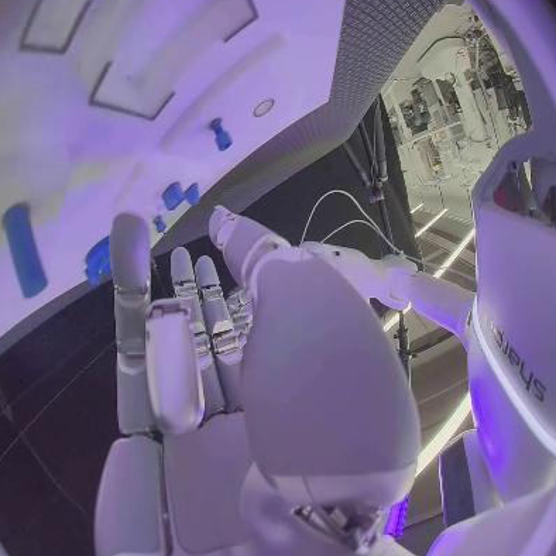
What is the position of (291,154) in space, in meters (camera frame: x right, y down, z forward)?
(0.033, -0.219, 0.393)

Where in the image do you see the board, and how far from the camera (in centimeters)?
(141,115), 6.5 centimeters

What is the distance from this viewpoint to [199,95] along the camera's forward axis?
97mm

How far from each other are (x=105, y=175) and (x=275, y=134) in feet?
0.720

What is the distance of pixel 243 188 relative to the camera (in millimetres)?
434

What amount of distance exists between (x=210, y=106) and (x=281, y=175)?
18.14 inches

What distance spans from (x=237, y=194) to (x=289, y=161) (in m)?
0.146

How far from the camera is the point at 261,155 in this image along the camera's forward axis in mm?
301

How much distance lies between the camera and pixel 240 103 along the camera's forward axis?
131 mm

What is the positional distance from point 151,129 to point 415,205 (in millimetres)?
5337

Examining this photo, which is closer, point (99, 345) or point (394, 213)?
point (99, 345)

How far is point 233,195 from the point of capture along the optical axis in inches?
16.94

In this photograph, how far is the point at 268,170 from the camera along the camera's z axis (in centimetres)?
40.9

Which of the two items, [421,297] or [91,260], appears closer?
[91,260]

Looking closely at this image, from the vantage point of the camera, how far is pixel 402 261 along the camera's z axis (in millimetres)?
472

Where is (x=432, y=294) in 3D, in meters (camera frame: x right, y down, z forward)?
(0.399, 0.025, 0.402)

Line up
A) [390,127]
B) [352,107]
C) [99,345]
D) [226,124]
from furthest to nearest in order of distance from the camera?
[390,127] > [99,345] > [352,107] > [226,124]

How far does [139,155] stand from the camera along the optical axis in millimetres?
109
